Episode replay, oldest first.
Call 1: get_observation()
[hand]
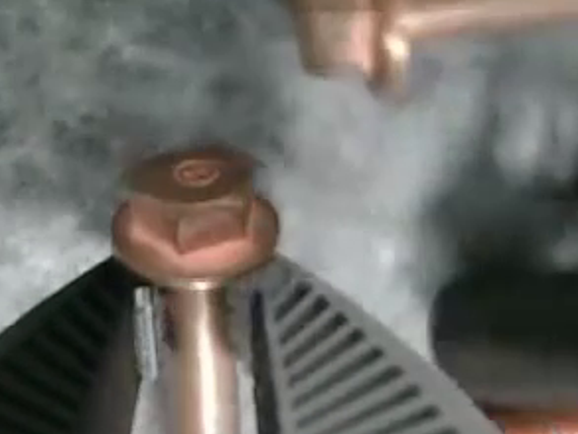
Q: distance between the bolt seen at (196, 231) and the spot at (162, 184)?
Around 0.8 cm, point to point.
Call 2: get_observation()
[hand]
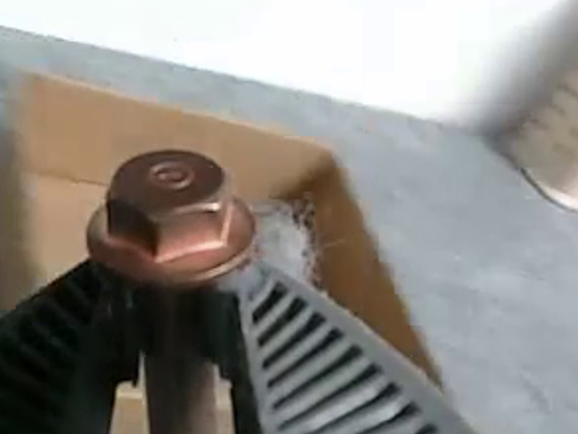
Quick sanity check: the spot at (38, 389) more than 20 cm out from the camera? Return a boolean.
False
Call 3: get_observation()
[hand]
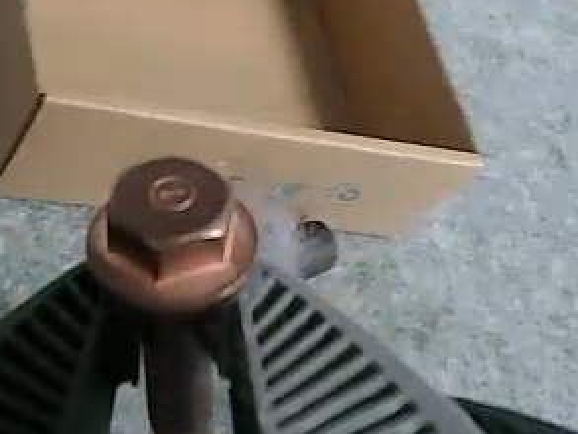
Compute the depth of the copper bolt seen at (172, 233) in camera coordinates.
Somewhere near 9.9 cm.
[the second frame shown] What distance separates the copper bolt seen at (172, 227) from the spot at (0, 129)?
Just about 31.7 cm.
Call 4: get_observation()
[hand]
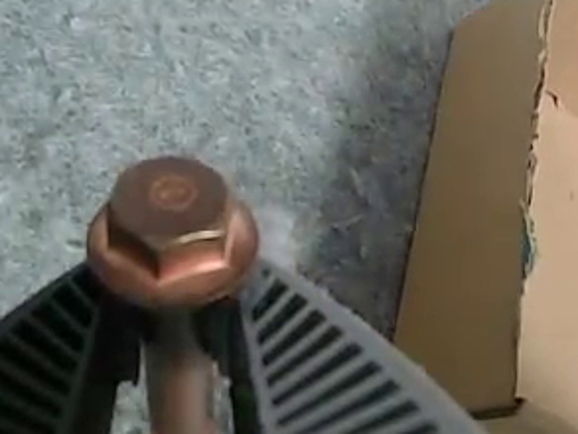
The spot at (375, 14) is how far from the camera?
Estimated at 29.9 cm.
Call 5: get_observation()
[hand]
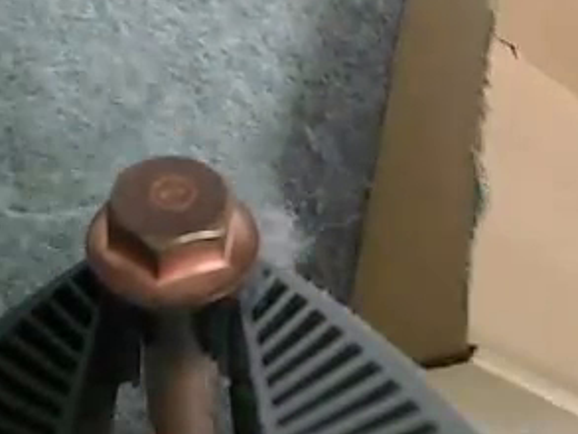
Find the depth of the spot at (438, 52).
It's roughly 27.1 cm from the lens.
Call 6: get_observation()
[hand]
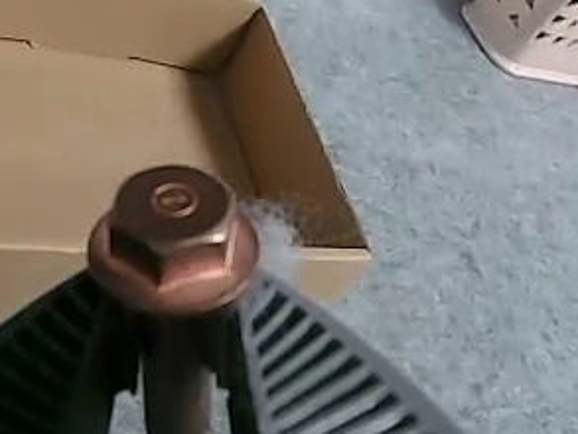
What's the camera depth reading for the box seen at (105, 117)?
39.0 cm, roughly.
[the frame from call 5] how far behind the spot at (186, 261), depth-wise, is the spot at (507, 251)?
19.2 cm.
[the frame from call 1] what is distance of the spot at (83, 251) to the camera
The spot at (83, 251) sits about 12.3 cm away.
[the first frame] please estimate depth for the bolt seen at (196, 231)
10.6 cm or so.
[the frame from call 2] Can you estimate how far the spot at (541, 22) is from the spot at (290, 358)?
~53.9 cm
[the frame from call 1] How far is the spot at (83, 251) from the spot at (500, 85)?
I'd say 6.0 cm.
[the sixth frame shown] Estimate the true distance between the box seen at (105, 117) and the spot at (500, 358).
Roughly 21.3 cm in a straight line.
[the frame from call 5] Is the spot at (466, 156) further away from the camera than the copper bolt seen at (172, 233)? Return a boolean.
True
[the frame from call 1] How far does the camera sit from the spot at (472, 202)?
It's about 12.2 cm away.
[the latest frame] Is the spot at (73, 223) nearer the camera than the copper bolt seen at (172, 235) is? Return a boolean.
False
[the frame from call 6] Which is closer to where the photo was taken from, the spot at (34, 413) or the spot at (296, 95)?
The spot at (34, 413), I think.
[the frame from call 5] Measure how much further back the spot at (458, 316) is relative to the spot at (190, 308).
About 10.3 cm.
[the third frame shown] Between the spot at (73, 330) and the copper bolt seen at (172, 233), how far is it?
approx 1.9 cm
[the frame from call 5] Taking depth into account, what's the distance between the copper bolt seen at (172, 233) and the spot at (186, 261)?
0.4 cm
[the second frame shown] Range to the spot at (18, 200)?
Around 31.0 cm.
